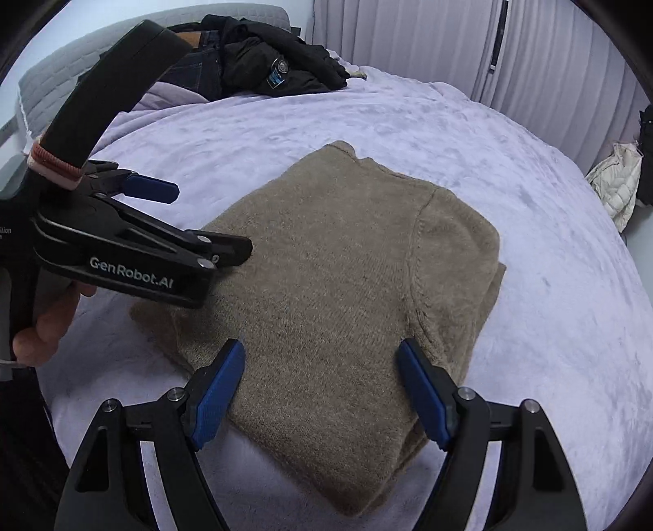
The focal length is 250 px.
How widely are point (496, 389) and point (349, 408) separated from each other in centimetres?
11.0

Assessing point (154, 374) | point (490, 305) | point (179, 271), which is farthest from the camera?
point (490, 305)

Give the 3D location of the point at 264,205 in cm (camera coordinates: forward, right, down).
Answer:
(19.2, -4.4, -5.8)

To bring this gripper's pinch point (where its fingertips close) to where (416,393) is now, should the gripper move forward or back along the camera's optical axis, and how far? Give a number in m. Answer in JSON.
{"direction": "back", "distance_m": 0.040}

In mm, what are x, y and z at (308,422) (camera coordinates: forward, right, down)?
(104, -5, 67)

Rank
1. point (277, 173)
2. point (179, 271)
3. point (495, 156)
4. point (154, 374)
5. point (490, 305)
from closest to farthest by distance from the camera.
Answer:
point (179, 271), point (154, 374), point (490, 305), point (277, 173), point (495, 156)

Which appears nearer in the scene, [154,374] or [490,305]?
[154,374]

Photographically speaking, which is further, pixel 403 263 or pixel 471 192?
pixel 471 192

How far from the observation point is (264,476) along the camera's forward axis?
98 mm

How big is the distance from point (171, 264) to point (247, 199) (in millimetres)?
125

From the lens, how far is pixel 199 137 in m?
0.363

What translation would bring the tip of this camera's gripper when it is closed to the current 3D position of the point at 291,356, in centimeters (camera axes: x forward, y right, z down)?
(-0.5, -1.6, 0.3)

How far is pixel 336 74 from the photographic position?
55.1 cm

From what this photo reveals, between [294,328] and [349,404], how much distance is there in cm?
5.0

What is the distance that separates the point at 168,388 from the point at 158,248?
0.088 meters

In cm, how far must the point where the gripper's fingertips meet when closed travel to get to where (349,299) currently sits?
3.3

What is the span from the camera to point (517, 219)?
25.3 cm

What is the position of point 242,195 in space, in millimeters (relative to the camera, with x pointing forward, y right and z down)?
(250, -83, -89)

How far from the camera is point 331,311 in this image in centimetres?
13.9

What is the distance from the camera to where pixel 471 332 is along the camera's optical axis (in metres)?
0.131

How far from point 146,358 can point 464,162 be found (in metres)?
0.484

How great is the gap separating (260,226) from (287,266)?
4.2 cm

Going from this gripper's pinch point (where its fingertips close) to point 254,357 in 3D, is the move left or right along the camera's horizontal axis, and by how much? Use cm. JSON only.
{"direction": "left", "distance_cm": 3.5}

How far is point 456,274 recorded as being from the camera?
0.155 metres

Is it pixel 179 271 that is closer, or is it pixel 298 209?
pixel 179 271

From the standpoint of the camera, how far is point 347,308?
5.52 inches

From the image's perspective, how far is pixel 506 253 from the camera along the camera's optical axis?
0.215m
